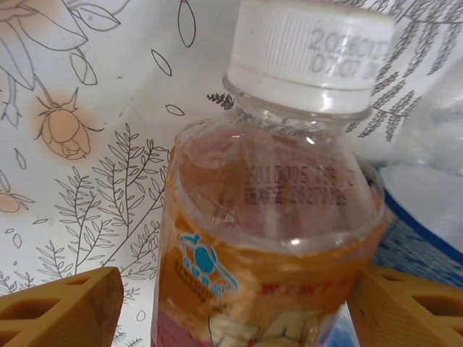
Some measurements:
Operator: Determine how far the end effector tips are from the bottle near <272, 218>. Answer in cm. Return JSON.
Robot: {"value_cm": 4.0}
